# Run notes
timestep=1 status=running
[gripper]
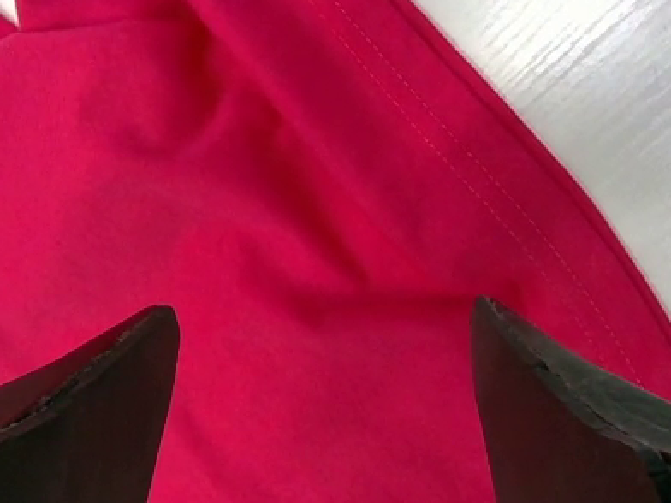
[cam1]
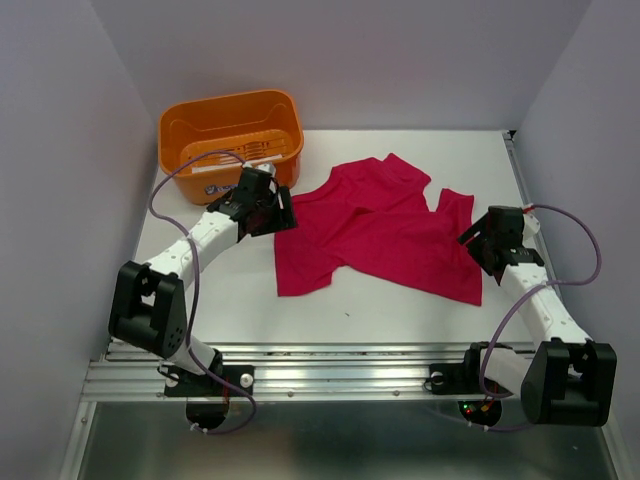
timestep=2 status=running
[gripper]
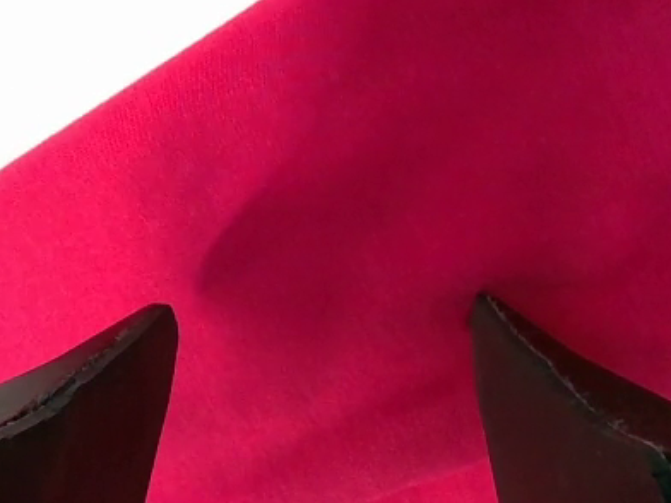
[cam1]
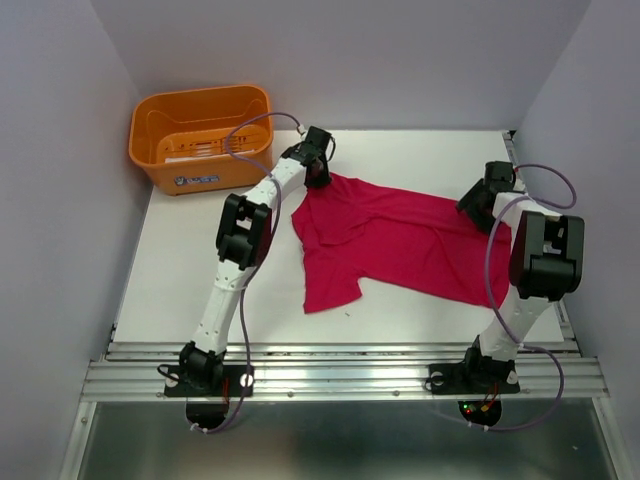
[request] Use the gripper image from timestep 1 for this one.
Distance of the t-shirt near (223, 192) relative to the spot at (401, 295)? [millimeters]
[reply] ~71 millimeters
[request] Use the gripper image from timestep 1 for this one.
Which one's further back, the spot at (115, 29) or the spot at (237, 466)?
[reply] the spot at (237, 466)
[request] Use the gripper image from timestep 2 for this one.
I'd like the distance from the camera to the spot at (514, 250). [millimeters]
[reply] ~138 millimeters
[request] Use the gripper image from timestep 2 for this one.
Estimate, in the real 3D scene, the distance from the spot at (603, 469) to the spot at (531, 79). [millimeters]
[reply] ~77 millimeters
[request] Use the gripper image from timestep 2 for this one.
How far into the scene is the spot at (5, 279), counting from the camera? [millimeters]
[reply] ~171 millimeters
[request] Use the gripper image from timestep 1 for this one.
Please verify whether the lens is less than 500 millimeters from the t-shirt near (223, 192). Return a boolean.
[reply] true
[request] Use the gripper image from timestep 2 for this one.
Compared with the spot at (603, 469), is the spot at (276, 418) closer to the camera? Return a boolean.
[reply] false
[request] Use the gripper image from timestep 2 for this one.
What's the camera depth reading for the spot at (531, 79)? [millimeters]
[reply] ~127 millimeters
